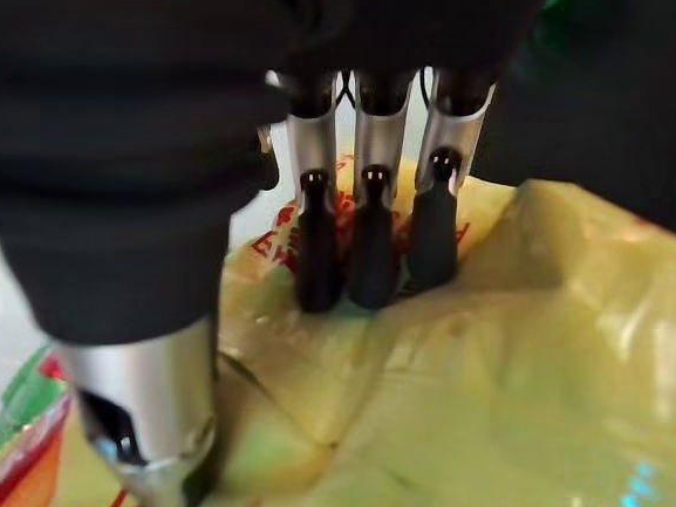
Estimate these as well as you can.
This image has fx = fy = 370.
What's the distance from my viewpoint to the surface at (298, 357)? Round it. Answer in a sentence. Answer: The surface at (298, 357) sits 0.10 meters from the camera.
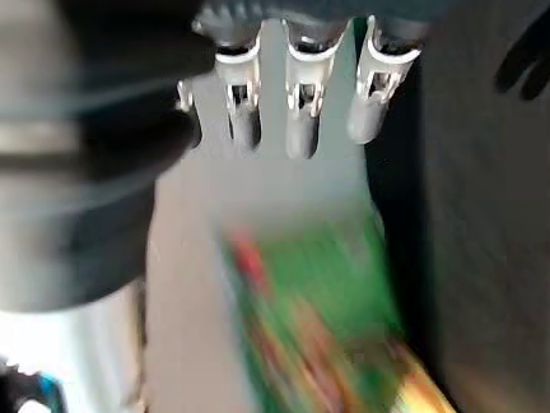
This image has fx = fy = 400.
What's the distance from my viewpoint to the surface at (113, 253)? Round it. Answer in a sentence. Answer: The surface at (113, 253) sits 0.07 meters from the camera.
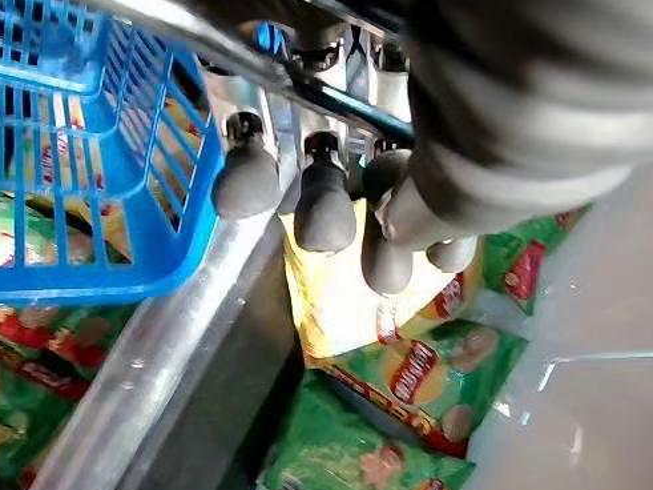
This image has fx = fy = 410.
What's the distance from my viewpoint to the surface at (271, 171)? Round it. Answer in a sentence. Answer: The surface at (271, 171) sits 0.12 meters from the camera.
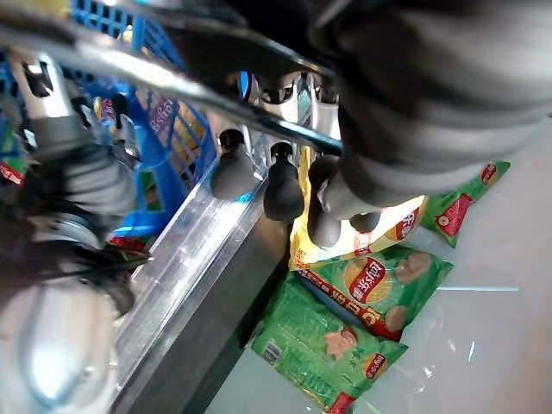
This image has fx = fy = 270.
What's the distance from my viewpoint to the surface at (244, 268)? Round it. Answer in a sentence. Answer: The surface at (244, 268) sits 0.30 meters from the camera.
